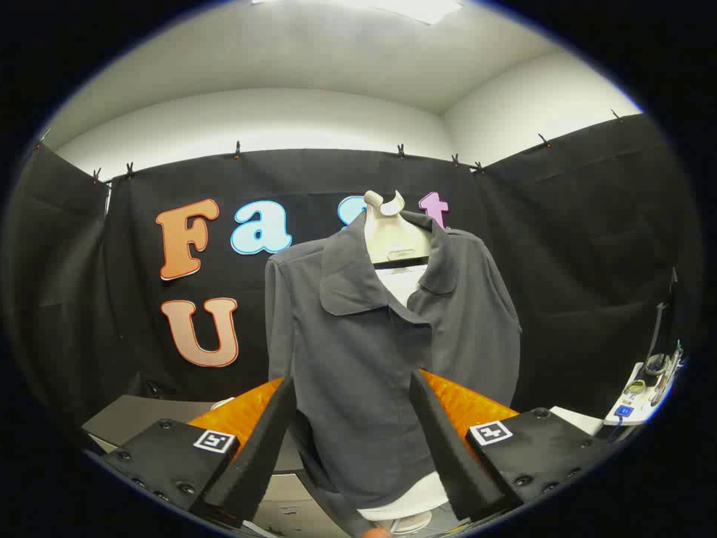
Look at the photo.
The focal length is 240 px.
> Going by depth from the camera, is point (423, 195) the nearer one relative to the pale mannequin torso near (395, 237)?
No
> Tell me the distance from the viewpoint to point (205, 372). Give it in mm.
It's roughly 796 mm from the lens.
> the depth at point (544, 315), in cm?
Close to 104.8 cm.
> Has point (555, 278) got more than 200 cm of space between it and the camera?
No
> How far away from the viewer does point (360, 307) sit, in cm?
Maybe 33.8 cm.
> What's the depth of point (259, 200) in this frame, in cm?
Point (259, 200) sits about 88.9 cm away.
